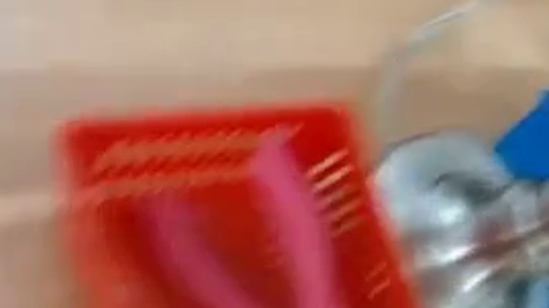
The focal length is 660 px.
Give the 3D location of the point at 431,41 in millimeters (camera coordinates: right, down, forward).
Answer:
(96, -69, 403)

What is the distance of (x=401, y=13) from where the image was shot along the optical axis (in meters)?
0.397

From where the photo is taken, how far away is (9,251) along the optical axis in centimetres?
24.8

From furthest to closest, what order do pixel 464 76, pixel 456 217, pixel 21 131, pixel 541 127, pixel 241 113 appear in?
1. pixel 464 76
2. pixel 541 127
3. pixel 456 217
4. pixel 21 131
5. pixel 241 113

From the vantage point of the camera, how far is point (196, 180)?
27.7 cm

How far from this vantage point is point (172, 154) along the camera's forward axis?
0.814 ft

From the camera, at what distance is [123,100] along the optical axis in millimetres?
290

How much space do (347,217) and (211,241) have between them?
0.188 feet

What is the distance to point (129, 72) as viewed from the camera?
296mm

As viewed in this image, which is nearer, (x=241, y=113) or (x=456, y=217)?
(x=241, y=113)

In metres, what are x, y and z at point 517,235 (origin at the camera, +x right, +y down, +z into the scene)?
(0.104, 0.034, 0.269)

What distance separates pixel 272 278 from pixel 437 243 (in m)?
0.075

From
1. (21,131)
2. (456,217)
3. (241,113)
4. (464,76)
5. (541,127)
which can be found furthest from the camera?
(464,76)

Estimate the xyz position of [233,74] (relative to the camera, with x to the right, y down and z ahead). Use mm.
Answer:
(-17, -36, 321)

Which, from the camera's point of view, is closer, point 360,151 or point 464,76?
point 360,151

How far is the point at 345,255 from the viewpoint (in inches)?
10.73

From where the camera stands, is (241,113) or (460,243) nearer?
(241,113)

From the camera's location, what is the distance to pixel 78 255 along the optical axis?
25.7 centimetres

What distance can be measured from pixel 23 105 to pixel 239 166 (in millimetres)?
81

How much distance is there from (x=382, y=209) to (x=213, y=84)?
0.101 m

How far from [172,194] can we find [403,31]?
187mm

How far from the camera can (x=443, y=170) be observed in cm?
31.5

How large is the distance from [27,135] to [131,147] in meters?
0.054
